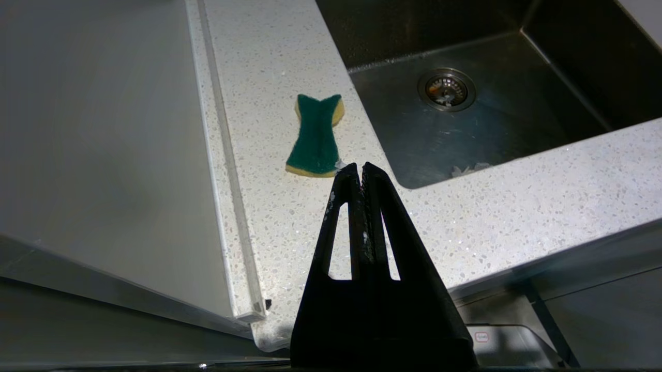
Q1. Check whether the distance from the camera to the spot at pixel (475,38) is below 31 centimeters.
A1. No.

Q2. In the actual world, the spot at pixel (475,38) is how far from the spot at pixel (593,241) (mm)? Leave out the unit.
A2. 593

